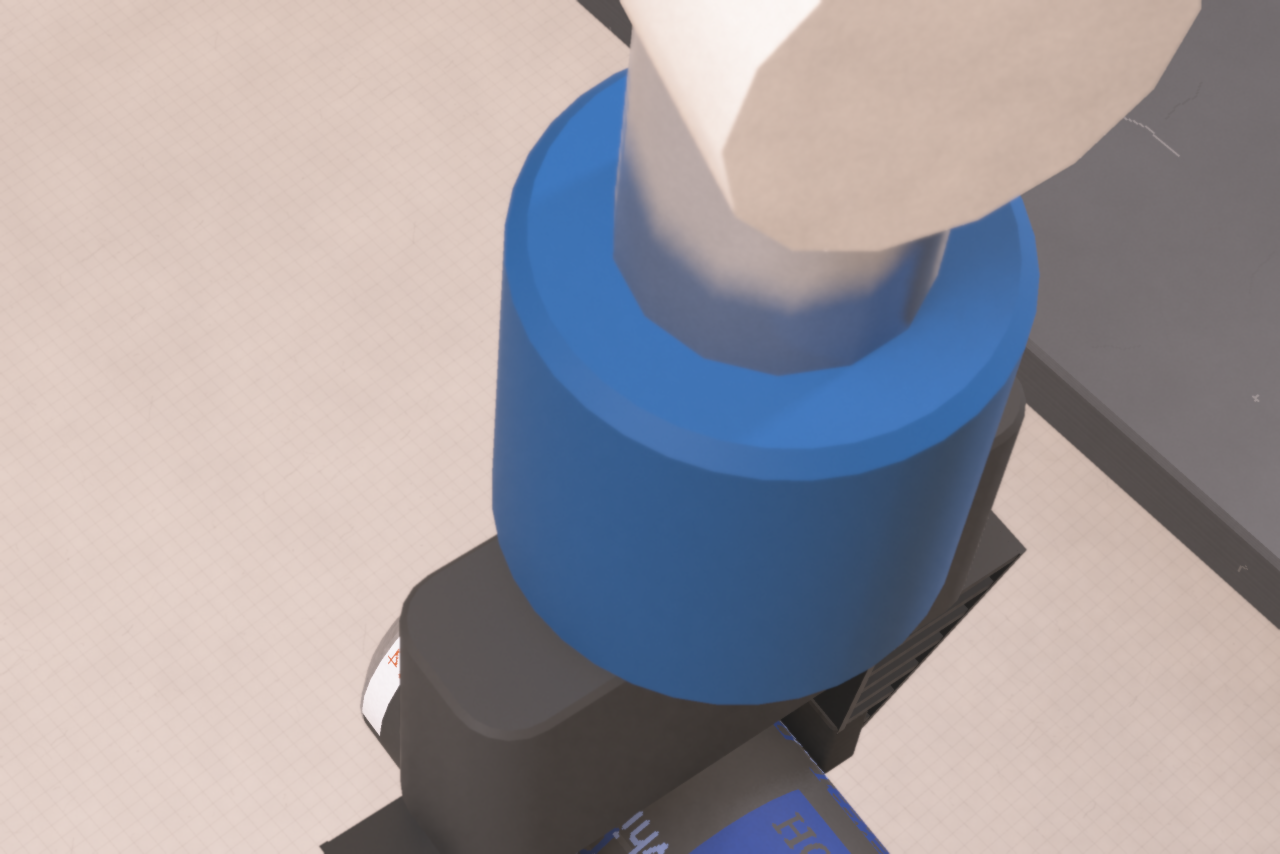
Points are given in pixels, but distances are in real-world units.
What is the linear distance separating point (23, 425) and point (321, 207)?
0.266 m

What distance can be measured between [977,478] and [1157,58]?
0.097m

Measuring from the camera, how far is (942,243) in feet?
1.190

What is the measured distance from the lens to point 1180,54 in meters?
0.941

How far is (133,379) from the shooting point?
6.147ft

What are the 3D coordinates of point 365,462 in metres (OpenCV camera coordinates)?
(-0.183, 0.024, 1.847)

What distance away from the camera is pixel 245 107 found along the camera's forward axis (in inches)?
78.86

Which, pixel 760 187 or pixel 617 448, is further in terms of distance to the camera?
pixel 617 448

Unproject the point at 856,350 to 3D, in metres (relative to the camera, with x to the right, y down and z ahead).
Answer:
(0.028, -0.010, 0.362)

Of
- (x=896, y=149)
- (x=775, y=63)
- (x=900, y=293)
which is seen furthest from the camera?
(x=900, y=293)

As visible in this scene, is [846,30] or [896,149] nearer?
[846,30]

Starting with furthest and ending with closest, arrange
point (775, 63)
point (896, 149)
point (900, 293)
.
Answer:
point (900, 293), point (896, 149), point (775, 63)

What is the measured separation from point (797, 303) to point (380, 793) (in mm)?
1404

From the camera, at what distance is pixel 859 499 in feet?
1.199

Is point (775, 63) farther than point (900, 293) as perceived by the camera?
No

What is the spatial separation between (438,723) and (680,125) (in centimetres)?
13.0

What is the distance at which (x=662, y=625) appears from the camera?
1.300ft

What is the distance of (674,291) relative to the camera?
1.171 ft

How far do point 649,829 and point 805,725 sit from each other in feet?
0.155

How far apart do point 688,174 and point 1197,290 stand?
0.579 metres

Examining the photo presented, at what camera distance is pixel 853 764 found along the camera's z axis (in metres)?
1.745

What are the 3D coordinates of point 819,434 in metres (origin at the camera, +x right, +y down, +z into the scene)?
(0.023, 0.001, 0.358)

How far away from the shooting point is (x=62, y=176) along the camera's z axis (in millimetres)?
1962
